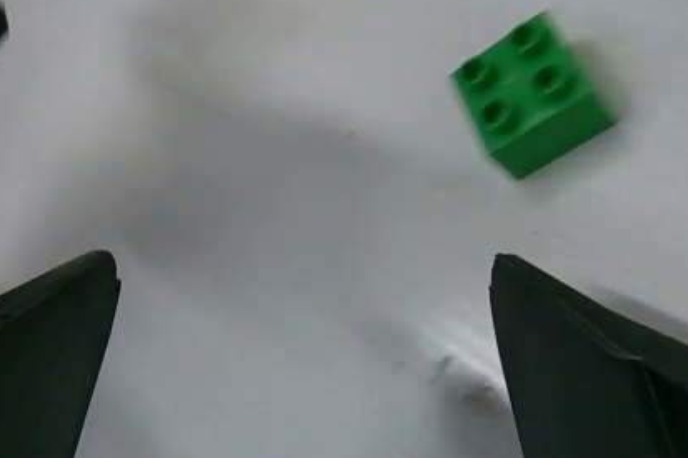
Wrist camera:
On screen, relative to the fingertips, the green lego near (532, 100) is higher.
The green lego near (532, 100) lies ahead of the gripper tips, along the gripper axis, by 44 mm.
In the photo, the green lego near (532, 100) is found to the right of the gripper.
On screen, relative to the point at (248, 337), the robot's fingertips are higher.
